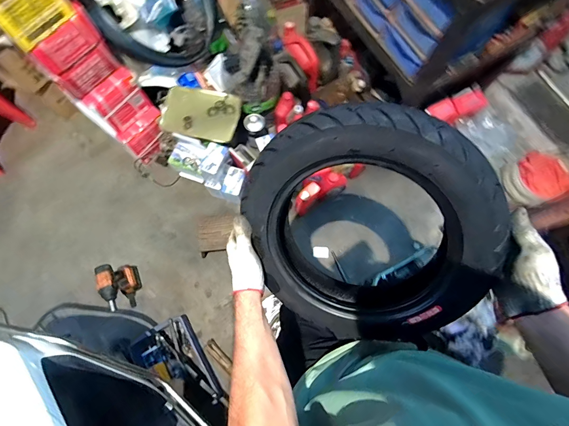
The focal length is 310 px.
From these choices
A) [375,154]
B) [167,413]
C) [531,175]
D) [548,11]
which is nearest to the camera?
[375,154]

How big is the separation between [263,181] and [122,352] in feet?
4.265

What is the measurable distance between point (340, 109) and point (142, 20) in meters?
1.284

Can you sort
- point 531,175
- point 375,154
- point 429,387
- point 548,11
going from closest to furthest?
point 429,387 < point 375,154 < point 548,11 < point 531,175

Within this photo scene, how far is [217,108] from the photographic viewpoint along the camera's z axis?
4.355 ft

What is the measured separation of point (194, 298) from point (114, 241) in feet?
1.570

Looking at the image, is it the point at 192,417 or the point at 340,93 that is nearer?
the point at 192,417

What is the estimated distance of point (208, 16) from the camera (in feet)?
4.428

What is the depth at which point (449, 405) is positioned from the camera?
263mm

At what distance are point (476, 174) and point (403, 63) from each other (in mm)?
968

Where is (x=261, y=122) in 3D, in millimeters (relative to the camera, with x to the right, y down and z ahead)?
(-107, -422, 1433)

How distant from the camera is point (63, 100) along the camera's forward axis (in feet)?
5.459

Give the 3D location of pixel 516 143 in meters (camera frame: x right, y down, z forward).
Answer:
(1.246, -0.372, 1.654)

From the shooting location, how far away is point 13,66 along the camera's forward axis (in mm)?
1494

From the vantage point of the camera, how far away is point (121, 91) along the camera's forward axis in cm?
125.5

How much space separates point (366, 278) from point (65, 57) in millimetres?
1472

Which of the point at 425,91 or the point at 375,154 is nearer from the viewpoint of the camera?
the point at 375,154

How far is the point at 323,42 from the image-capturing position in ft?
4.903

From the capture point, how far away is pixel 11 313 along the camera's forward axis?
138.2 centimetres

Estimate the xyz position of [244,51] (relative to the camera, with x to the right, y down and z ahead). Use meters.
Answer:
(-0.161, -0.654, 1.245)

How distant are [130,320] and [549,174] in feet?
6.381

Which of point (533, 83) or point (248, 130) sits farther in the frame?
point (533, 83)

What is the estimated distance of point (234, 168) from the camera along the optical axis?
1.409 m
